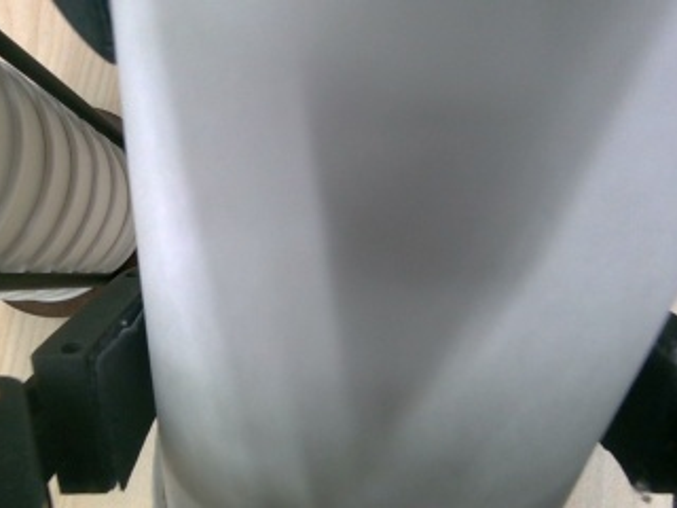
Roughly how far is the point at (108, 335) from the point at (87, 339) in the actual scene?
0.3 cm

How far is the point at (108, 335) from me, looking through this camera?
6.3 cm

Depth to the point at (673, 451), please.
6.3 cm

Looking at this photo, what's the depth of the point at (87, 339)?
6.0 cm

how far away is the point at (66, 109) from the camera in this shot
16.6 cm

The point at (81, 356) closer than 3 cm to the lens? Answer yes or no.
no

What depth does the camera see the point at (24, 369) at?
22.1 cm

